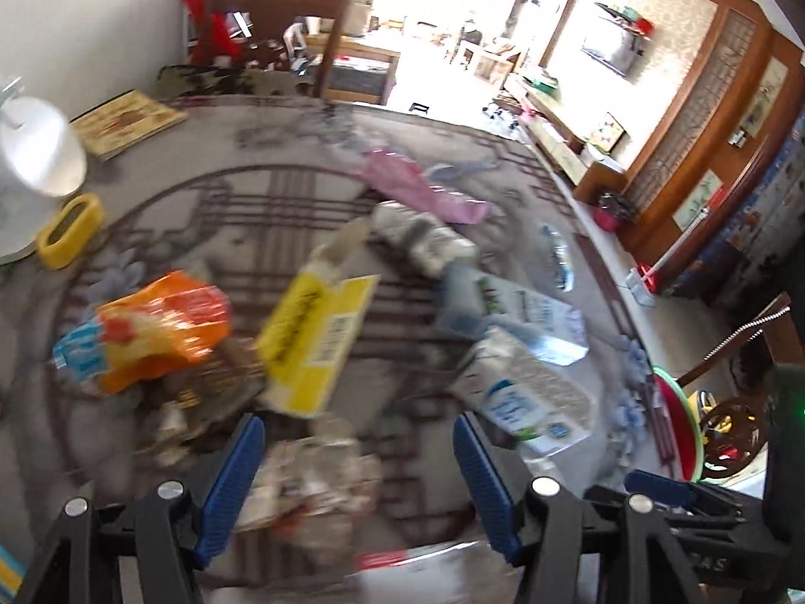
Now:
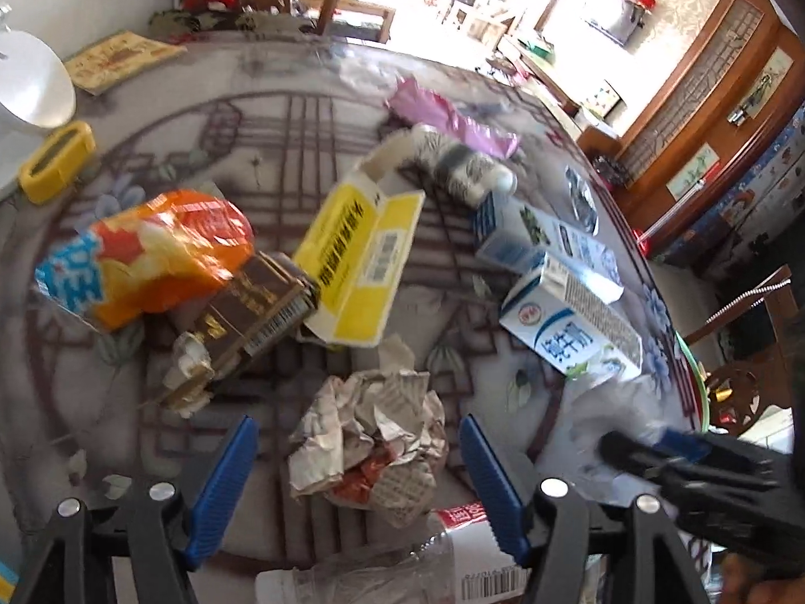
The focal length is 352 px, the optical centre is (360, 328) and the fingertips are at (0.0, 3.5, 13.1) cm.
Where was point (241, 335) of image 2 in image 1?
[210, 405]
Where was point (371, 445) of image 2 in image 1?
[302, 498]
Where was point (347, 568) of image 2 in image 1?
[285, 590]
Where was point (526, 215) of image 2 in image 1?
[484, 285]
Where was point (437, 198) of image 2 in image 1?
[401, 271]
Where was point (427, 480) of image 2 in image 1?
[344, 528]
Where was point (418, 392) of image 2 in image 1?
[342, 458]
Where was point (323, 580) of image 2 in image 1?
[267, 599]
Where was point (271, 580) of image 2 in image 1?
[225, 595]
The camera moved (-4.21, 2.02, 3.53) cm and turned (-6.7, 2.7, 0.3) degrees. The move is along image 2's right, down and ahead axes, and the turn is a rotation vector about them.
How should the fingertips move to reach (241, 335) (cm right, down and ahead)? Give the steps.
Match in image 1: (210, 405)
Lens distortion: too large to triangulate
Estimated depth: about 14.4 cm
Right of the camera = (x - centre x) * depth / focal length = (241 - 360) * 14.4 / 352 = -4.9 cm
Down from the camera = (y - centre y) * depth / focal length = (335 - 328) * 14.4 / 352 = 0.3 cm
From the fingertips = (right, down, depth) - fingertips = (-4.9, 0.3, 14.4) - (0.0, 3.5, 13.1) = (-4.9, -3.2, 1.3) cm
Would the fingertips close on that exact spot? no
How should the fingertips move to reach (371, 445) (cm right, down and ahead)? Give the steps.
Match in image 1: (302, 498)
Lens distortion: too large to triangulate
Estimated depth: about 13.2 cm
Right of the camera: about 0.5 cm
Down from the camera: about 4.6 cm
From the fingertips = (right, down, depth) - fingertips = (0.5, 4.6, 13.2) - (0.0, 3.5, 13.1) = (0.5, 1.1, 0.1) cm
Would the fingertips close on that exact spot? maybe
